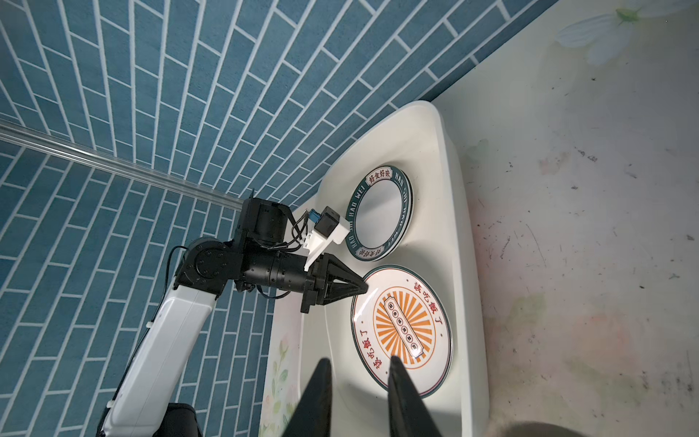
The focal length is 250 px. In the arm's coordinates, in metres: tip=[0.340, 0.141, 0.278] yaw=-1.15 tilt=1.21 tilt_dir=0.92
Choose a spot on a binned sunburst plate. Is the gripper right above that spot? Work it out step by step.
Binned sunburst plate: pixel (402, 330)
Where the gripper would land: (562, 368)
Gap right in the picture: about -0.190 m
Gap up in the picture: about 0.050 m
Picture right, in the arm's axes = (cos(yaw), sin(yaw)) = (cos(-1.15), sin(-1.15)) = (0.408, -0.913)
Picture up, in the arm's axes = (-sin(yaw), cos(yaw)) = (0.913, 0.408)
Move = gap right * picture right + gap up * picture up = -0.190 * (0.408, -0.913) + 0.050 * (0.913, 0.408) = (-0.032, 0.194) m
New position = tip + move = (0.340, 0.141) + (-0.032, 0.194) = (0.308, 0.335) m
Distance to move = sqrt((-0.032)^2 + 0.194^2) = 0.197 m
Lined up (within 0.02 m)? 0.197 >= 0.02, so no
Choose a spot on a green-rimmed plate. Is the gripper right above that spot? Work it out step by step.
Green-rimmed plate: pixel (378, 214)
Where the gripper would land: (562, 368)
Gap right in the picture: about -0.209 m
Gap up in the picture: about 0.252 m
Picture right, in the arm's axes = (cos(yaw), sin(yaw)) = (cos(-1.15), sin(-1.15)) = (0.408, -0.913)
Picture up, in the arm's axes = (-sin(yaw), cos(yaw)) = (0.913, 0.408)
Move = gap right * picture right + gap up * picture up = -0.209 * (0.408, -0.913) + 0.252 * (0.913, 0.408) = (0.145, 0.294) m
New position = tip + move = (0.340, 0.141) + (0.145, 0.294) = (0.485, 0.435) m
Distance to move = sqrt(0.145^2 + 0.294^2) = 0.328 m
Lined up (within 0.02 m)? 0.328 >= 0.02, so no
